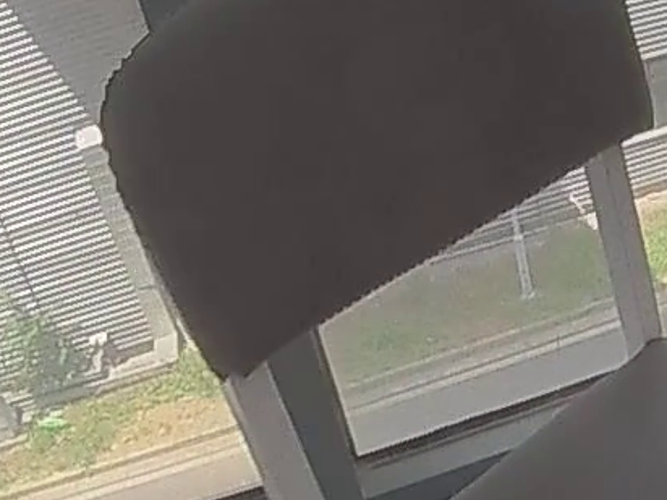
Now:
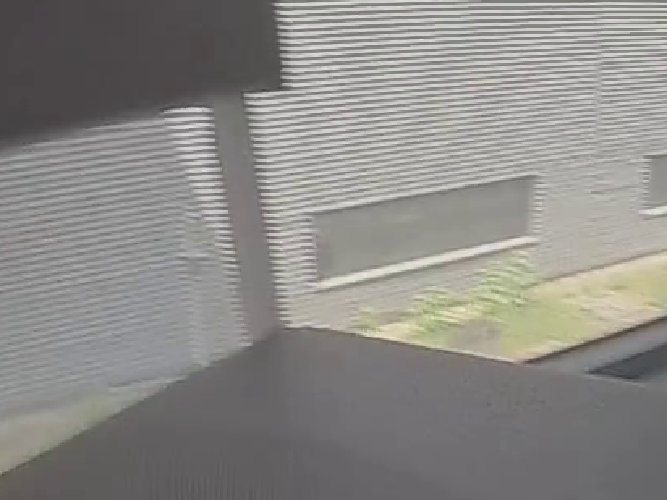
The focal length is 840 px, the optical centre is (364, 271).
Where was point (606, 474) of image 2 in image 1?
out of view
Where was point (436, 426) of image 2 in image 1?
out of view
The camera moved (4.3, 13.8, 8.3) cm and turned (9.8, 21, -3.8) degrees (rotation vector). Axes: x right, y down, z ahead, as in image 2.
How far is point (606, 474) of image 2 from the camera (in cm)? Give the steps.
Same point in image 1: out of view, so can't triangulate
Depth by eye: about 37.9 cm
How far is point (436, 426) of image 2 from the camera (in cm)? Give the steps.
Same point in image 1: out of view, so can't triangulate
Depth by eye: about 43.4 cm
